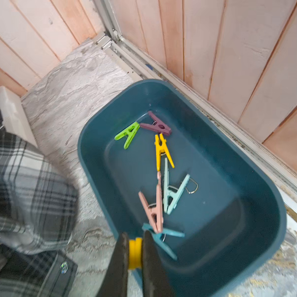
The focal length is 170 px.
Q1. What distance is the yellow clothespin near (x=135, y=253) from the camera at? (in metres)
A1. roughly 0.08 m

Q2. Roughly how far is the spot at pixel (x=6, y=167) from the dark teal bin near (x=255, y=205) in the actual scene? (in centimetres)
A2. roughly 34 cm

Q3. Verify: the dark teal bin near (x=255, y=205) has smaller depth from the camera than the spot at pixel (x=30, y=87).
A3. yep

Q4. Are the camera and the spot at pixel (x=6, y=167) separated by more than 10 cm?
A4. yep

